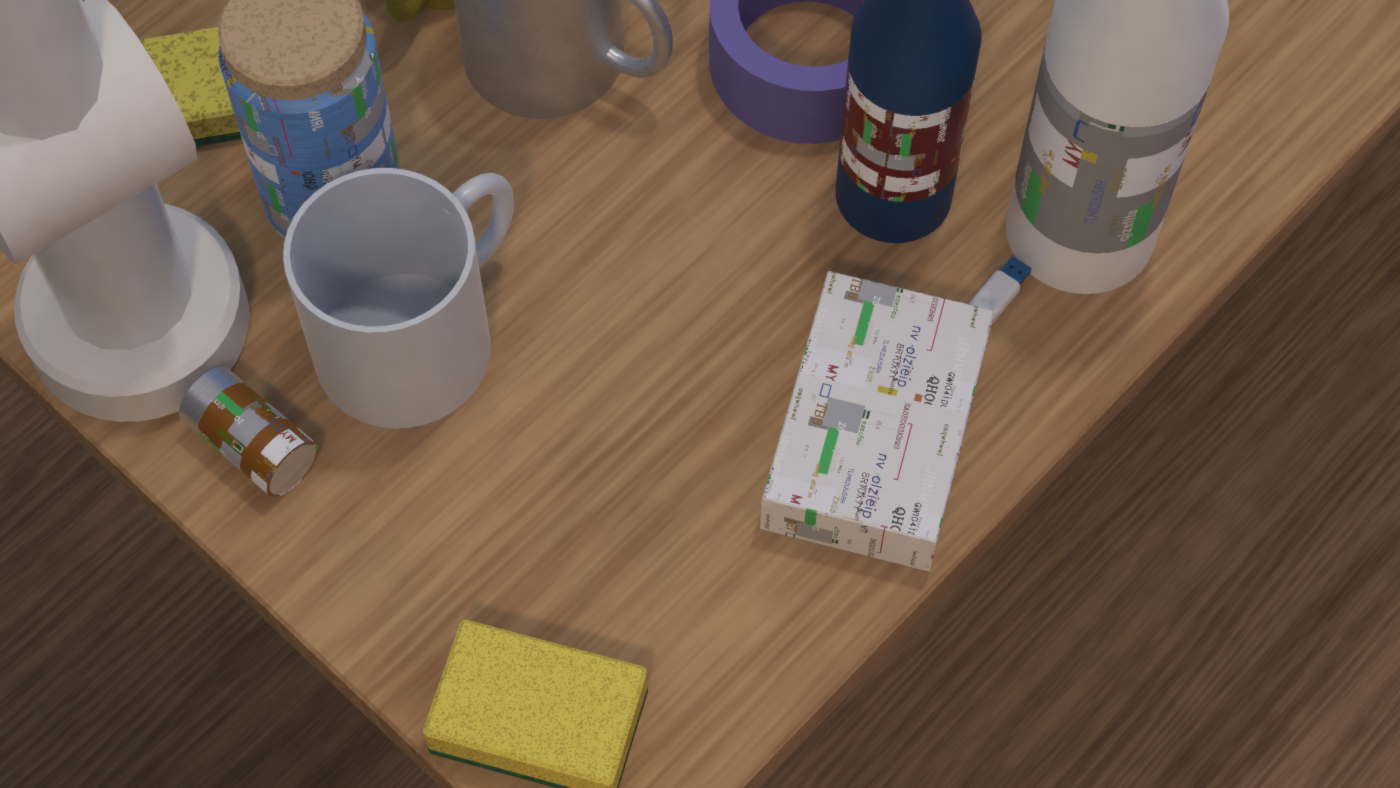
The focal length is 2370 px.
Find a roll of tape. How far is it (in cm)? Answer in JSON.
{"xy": [771, 80], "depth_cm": 118.6}
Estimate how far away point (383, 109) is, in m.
1.13
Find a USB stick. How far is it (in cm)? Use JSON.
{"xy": [1002, 287], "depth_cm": 117.6}
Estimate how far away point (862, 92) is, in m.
1.10
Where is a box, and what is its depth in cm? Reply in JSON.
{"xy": [876, 421], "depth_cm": 111.3}
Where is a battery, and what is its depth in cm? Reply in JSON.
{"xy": [248, 431], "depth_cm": 111.3}
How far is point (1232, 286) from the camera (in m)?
1.20
